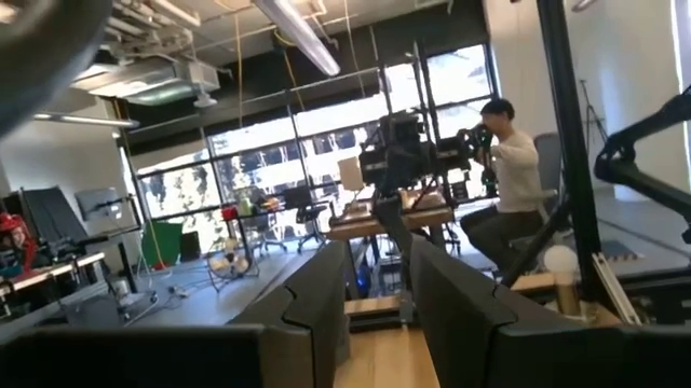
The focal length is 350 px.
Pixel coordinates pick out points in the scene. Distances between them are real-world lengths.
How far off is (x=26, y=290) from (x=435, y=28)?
513.5 centimetres

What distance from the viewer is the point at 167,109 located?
5151 mm

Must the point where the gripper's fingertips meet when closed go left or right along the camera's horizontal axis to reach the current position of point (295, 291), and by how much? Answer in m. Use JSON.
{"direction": "left", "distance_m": 0.021}

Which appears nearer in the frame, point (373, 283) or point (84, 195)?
point (373, 283)

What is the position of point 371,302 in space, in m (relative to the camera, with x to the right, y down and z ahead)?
(0.067, 0.291, 0.971)

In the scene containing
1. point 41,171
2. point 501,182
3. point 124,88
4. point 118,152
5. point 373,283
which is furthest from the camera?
point 118,152

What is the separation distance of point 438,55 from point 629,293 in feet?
14.298

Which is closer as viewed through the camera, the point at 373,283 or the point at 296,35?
the point at 373,283

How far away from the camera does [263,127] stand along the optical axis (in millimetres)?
4926

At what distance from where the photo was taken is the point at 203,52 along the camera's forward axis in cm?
471.0

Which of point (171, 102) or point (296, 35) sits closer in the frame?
point (296, 35)

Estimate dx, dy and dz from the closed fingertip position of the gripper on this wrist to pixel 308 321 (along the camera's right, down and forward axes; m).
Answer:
(-0.017, 0.002, -0.050)

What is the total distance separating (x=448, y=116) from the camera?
452.4 centimetres

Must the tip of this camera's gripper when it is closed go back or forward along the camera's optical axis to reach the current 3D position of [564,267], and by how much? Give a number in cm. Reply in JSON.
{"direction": "forward", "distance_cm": 57.7}

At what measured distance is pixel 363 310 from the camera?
921mm

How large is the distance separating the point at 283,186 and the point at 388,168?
4354mm

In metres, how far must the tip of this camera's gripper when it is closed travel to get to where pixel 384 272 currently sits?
2.974

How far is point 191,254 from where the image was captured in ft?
16.353

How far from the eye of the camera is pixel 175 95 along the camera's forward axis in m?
5.033

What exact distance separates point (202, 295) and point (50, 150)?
254.4 cm

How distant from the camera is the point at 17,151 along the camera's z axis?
3827 millimetres

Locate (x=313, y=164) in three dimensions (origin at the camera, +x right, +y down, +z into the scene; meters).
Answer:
(-0.470, -0.457, 4.813)

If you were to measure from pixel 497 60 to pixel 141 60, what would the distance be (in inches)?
176.32

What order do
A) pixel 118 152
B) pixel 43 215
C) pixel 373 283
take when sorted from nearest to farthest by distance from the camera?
pixel 373 283 → pixel 43 215 → pixel 118 152

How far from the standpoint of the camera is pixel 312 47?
414.3cm

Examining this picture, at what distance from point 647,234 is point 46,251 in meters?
5.432

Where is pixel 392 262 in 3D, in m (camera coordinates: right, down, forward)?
(0.397, 0.578, 3.118)
